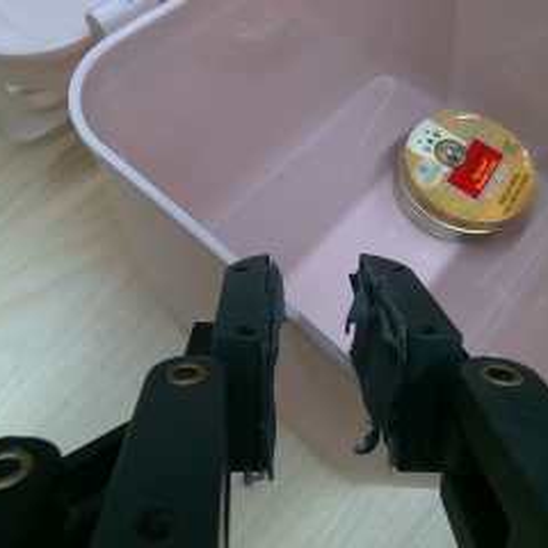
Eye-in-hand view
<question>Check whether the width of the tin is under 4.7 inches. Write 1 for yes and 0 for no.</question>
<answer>1</answer>
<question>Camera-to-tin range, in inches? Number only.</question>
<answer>10.0</answer>
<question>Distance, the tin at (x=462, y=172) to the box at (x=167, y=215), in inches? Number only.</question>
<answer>7.8</answer>
